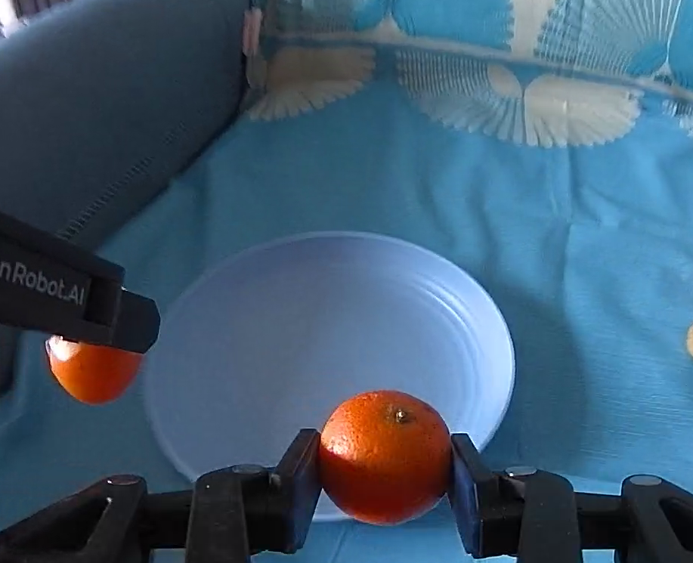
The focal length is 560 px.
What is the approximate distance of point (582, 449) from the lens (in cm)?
26.5

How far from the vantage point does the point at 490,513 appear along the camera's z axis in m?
0.091

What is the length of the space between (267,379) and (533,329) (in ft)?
0.534

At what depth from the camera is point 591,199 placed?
0.425m

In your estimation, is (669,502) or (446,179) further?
(446,179)

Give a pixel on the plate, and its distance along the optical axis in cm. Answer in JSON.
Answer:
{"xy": [316, 336], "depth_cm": 33.1}

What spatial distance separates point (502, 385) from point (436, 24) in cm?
44.0

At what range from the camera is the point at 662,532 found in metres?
0.067

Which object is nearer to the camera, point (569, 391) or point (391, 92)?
point (569, 391)

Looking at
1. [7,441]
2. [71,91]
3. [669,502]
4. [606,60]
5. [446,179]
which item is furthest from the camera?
[606,60]

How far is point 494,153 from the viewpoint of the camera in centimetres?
48.4

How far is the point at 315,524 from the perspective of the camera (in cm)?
24.6

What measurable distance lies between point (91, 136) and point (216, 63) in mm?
197

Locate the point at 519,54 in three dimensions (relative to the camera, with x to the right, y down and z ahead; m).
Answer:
(0.182, -0.246, 0.554)

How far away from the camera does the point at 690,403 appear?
27.6 cm

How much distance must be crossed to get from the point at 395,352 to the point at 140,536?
0.245 metres

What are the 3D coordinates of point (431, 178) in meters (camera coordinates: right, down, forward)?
(0.069, -0.085, 0.458)

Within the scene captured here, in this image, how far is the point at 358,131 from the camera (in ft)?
1.728
